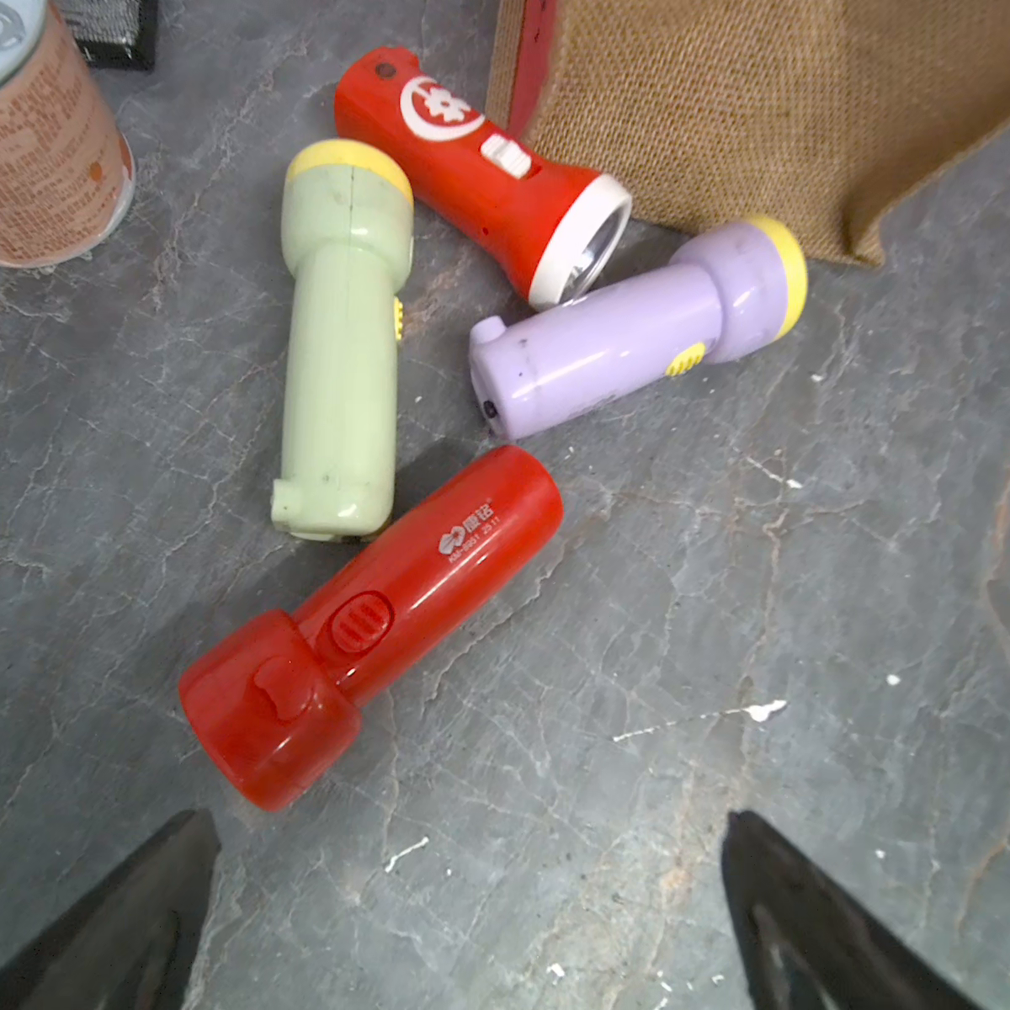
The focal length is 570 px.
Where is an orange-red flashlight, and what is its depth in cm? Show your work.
Position in the image: (470, 167)
Opposite edges: (335, 94), (605, 263)
Size in the image = sqrt((605 - 335)**2 + (263 - 94)**2) = 319 px
Physical size ~ 11.9 cm
Depth = focal length * physical size / size in the image = 570 * 11.9 / 319 = 21.3 cm
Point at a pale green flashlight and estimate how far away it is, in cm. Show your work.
Position in the image: (339, 350)
Opposite edges: (332, 539), (350, 141)
Size in the image = sqrt((350 - 332)**2 + (539 - 141)**2) = 398 px
Physical size ~ 12.1 cm
Depth = focal length * physical size / size in the image = 570 * 12.1 / 398 = 17.3 cm
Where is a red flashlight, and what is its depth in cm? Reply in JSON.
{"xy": [374, 622], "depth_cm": 15.8}
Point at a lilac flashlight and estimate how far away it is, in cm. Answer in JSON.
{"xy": [629, 337], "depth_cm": 19.4}
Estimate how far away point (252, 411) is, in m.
0.207
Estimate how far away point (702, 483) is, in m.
0.224
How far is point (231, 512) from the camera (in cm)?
19.8
